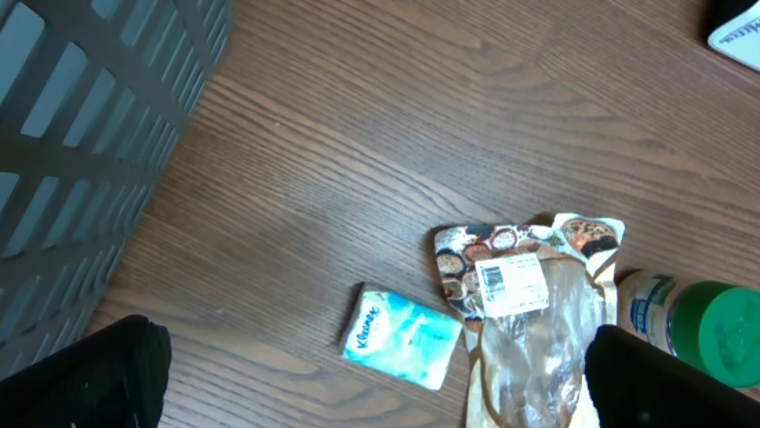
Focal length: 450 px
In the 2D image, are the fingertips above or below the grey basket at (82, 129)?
Below
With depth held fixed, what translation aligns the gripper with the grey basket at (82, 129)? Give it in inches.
Left: 4.0 in, then up: 0.8 in
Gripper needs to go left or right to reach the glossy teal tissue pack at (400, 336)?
Right
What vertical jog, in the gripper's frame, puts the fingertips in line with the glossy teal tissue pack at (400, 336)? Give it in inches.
Down: 6.2 in
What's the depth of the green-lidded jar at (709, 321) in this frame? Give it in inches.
11.4 in
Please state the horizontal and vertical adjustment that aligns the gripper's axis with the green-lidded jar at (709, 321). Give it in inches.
Right: 8.7 in, then down: 5.3 in
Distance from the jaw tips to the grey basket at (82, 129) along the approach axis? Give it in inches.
3.1 in
